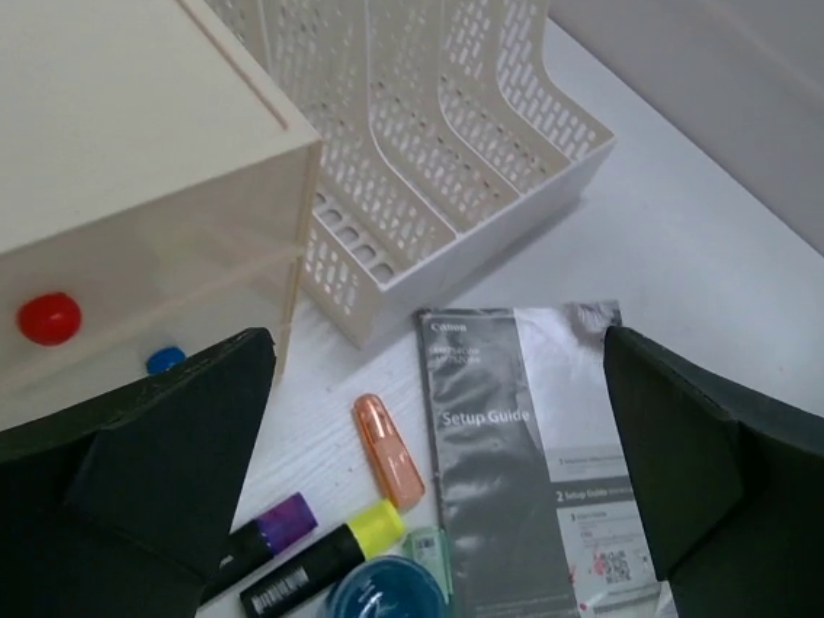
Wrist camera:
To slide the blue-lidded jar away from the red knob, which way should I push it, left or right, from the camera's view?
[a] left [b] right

b

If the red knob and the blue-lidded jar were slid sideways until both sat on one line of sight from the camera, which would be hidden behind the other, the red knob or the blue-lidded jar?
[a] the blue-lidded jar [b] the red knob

a

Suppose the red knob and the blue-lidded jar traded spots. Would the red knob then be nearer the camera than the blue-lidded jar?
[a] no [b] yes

a

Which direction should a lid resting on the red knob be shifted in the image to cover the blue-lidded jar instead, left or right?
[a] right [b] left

a

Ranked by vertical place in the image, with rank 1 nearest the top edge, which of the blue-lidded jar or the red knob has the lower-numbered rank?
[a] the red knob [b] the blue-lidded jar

a

